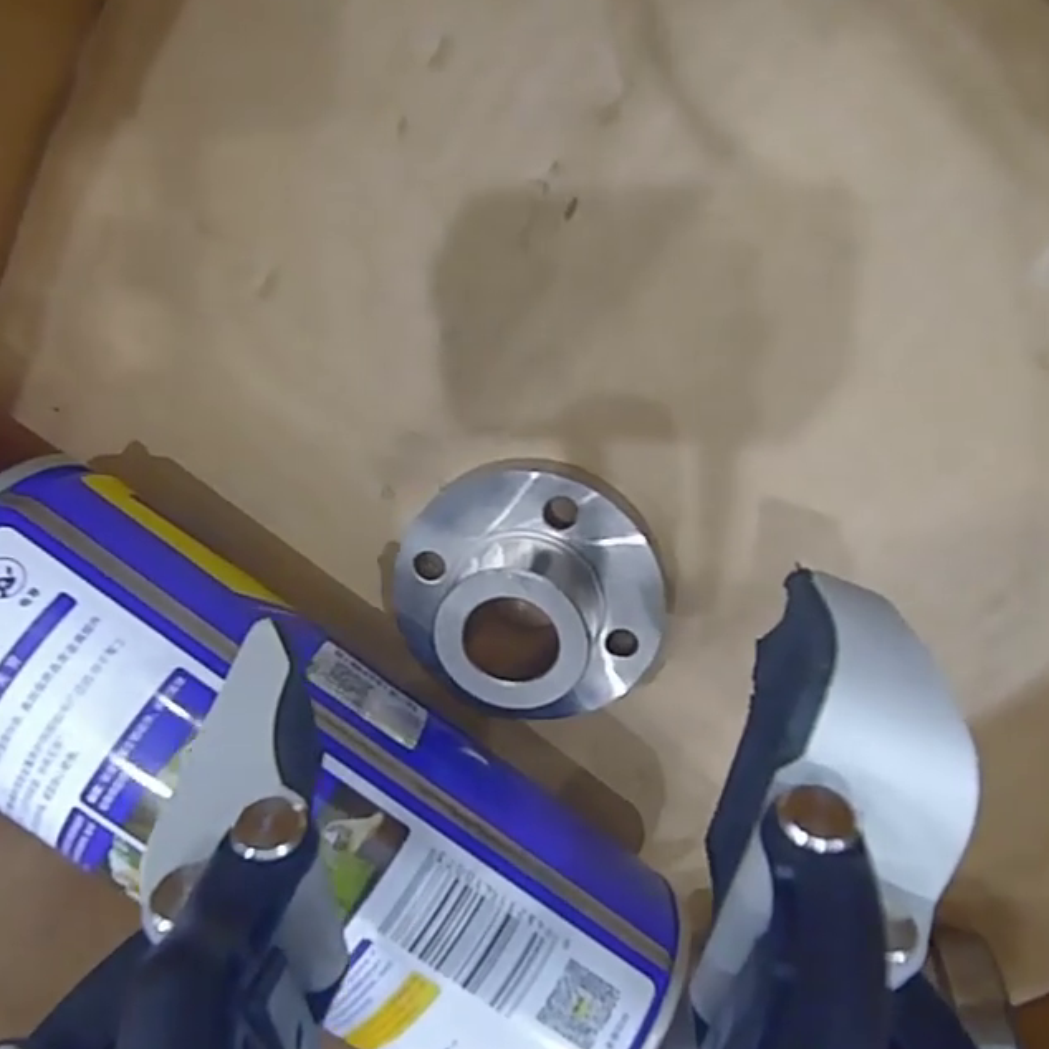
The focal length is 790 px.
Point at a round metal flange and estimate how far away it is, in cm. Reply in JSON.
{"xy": [525, 589], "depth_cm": 14.6}
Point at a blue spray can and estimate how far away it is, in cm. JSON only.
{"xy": [138, 662], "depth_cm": 13.2}
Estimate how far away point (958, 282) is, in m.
0.12
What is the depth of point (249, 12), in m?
0.13
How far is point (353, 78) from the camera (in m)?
0.13
